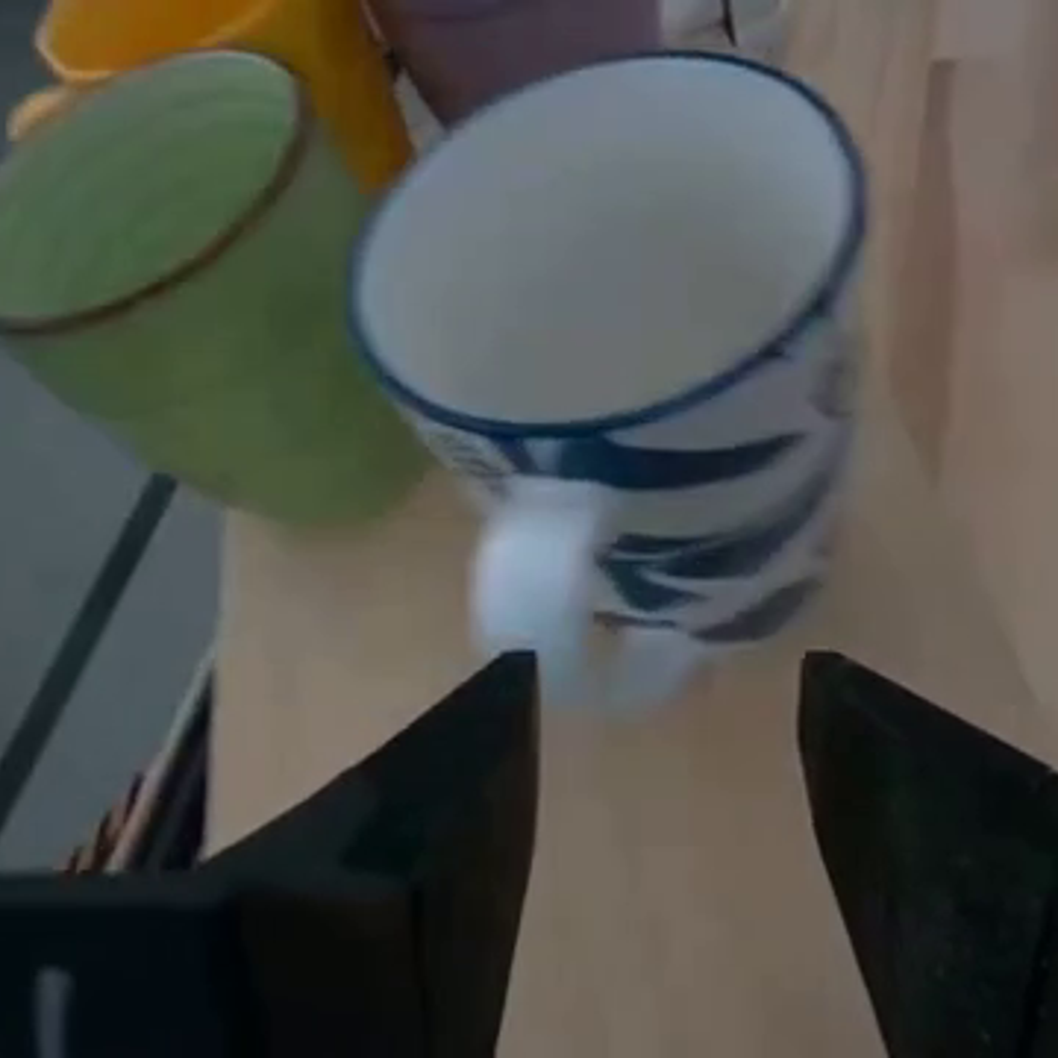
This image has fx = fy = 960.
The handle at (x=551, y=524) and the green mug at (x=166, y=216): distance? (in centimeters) Just about 16.2 cm.
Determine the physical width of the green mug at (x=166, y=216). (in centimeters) Something like 7.5 cm.
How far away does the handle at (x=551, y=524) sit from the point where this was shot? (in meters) That's 0.135 m.
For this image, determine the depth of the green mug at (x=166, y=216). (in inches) I'd say 9.2 in.
